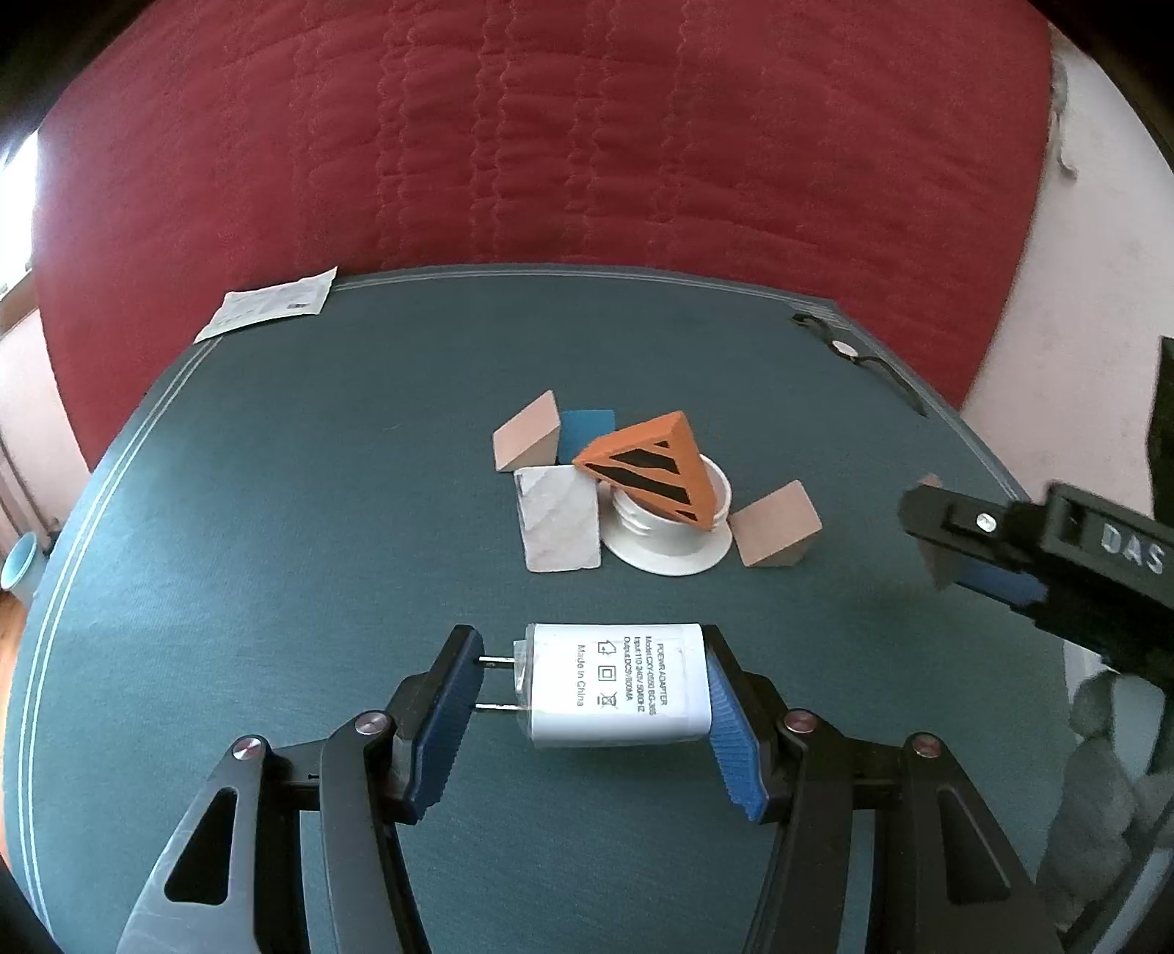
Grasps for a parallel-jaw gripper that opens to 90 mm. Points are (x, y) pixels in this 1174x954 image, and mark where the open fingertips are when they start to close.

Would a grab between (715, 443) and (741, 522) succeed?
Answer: No

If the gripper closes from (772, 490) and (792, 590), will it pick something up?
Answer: Yes

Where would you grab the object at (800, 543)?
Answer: [[747, 484], [809, 591]]

